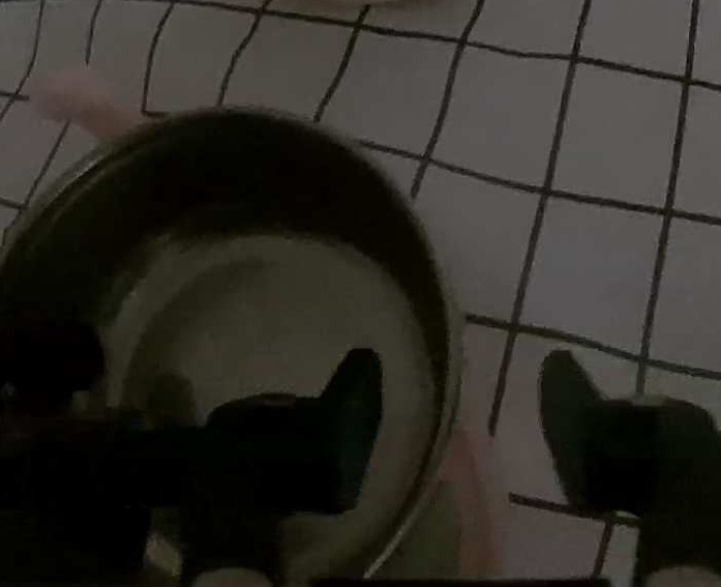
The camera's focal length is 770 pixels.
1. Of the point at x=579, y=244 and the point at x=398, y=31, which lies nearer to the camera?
point at x=579, y=244
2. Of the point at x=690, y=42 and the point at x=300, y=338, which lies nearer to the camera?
point at x=300, y=338
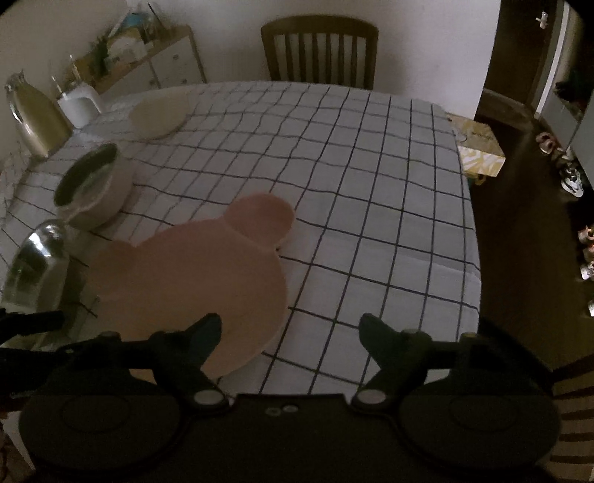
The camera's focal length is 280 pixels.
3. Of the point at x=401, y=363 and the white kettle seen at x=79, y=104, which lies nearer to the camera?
point at x=401, y=363
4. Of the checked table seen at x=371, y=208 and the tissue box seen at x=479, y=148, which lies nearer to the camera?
checked table
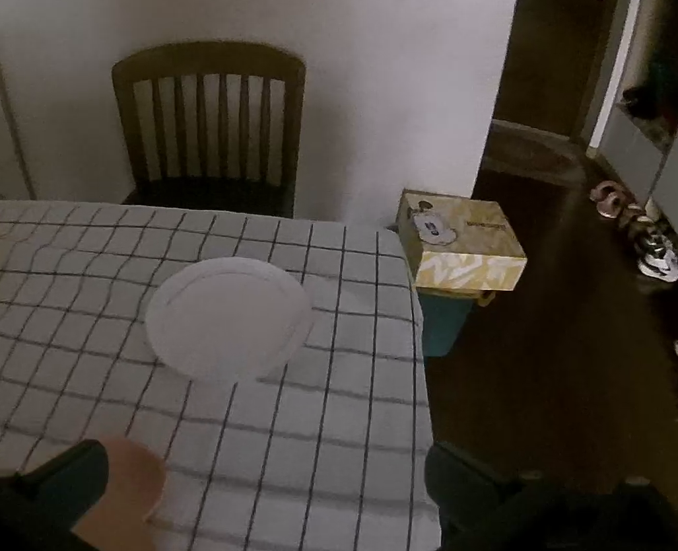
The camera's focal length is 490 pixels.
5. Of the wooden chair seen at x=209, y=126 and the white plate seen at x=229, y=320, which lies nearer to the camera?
white plate
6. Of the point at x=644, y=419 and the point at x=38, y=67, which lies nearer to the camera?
point at x=38, y=67
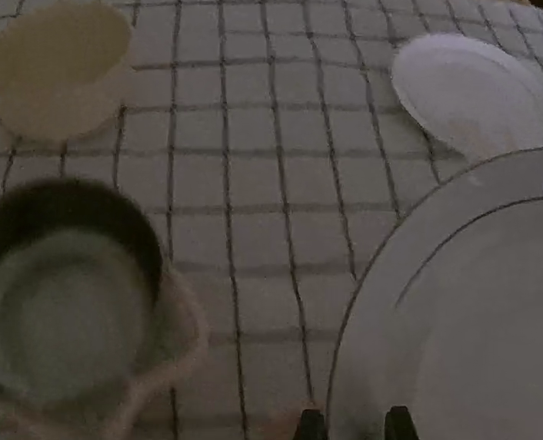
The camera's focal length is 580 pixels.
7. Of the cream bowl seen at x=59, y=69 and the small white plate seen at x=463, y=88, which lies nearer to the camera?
cream bowl
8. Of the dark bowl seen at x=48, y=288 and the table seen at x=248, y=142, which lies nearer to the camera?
dark bowl
